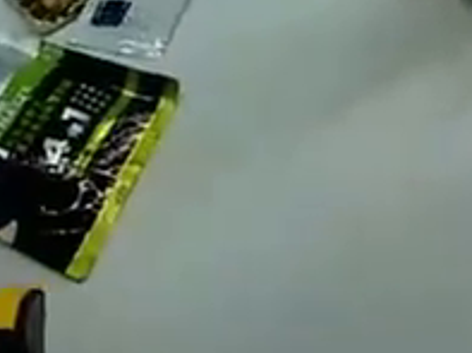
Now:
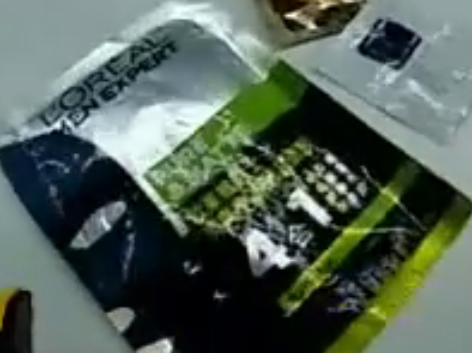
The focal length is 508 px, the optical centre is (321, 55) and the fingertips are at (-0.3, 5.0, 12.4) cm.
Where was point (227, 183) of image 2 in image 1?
[25, 118]
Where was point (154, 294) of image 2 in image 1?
out of view
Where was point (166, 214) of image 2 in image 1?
out of view
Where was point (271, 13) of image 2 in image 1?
[33, 19]
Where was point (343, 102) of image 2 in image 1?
[87, 52]
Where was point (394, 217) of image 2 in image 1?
[131, 105]
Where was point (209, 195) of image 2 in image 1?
[16, 129]
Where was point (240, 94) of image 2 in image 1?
[22, 70]
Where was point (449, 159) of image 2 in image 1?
[161, 64]
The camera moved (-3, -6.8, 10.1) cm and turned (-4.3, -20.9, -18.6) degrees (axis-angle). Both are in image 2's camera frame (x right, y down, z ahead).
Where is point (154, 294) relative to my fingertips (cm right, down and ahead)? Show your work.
Match in image 1: out of view, so can't triangulate
Depth by eye ≈ 14.7 cm
Right of the camera ≈ -5.5 cm
Down from the camera ≈ 7.8 cm
Offset = (right, down, depth) - fingertips = (-5.5, 7.8, 14.7) - (-0.3, 5.0, 12.4) = (-5.2, 2.8, 2.3) cm
If I closed now, would that point be between the fingertips? no
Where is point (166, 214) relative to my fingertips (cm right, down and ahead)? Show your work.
Match in image 1: out of view, so can't triangulate
Depth by eye ≈ 16.5 cm
Right of the camera ≈ -5.4 cm
Down from the camera ≈ 5.5 cm
Offset = (right, down, depth) - fingertips = (-5.4, 5.5, 16.5) - (-0.3, 5.0, 12.4) = (-5.1, 0.5, 4.1) cm
If I closed now, would that point be between the fingertips? no
